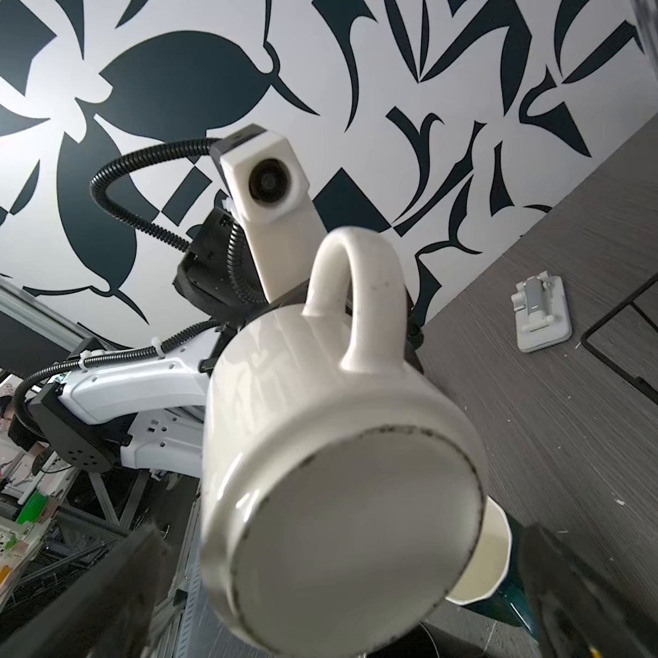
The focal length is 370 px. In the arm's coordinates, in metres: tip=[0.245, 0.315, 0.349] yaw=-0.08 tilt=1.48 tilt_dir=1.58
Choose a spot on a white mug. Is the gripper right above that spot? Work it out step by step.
White mug: pixel (346, 464)
Spot straight below the gripper: (338, 542)
Error right in the image ≈ 0.017 m
Error up in the image ≈ 0.003 m
Image right, in the arm's axes = (cos(yaw), sin(yaw)) = (cos(-0.08), sin(-0.08)) = (0.997, -0.080)
Image up, in the arm's axes = (-sin(yaw), cos(yaw)) = (0.080, 0.997)
Move = error right * image right + error up * image up = 0.017 * (0.997, -0.080) + 0.003 * (0.080, 0.997) = (0.017, 0.002) m
Target = tip + move = (0.245, 0.315) + (0.017, 0.002) = (0.262, 0.317) m
Length of the move = sqrt(0.017^2 + 0.002^2) = 0.017 m
Lined up (within 0.02 m)? 0.017 < 0.02, so yes
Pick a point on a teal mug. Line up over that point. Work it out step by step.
Teal mug: pixel (488, 590)
Spot straight below the gripper: (338, 542)
Error right in the image ≈ -0.057 m (as if seen from straight overhead; perspective puts the point's pixel right of the landing spot)
Error up in the image ≈ 0.073 m (as if seen from straight overhead; perspective puts the point's pixel below the landing spot)
Image right, in the arm's axes = (cos(yaw), sin(yaw)) = (cos(-0.08), sin(-0.08)) = (0.997, -0.080)
Image up, in the arm's axes = (-sin(yaw), cos(yaw)) = (0.080, 0.997)
Move = error right * image right + error up * image up = -0.057 * (0.997, -0.080) + 0.073 * (0.080, 0.997) = (-0.051, 0.077) m
Target = tip + move = (0.245, 0.315) + (-0.051, 0.077) = (0.194, 0.392) m
Length of the move = sqrt((-0.051)^2 + 0.077^2) = 0.092 m
Lined up to begin with (within 0.02 m)? 0.092 >= 0.02, so no
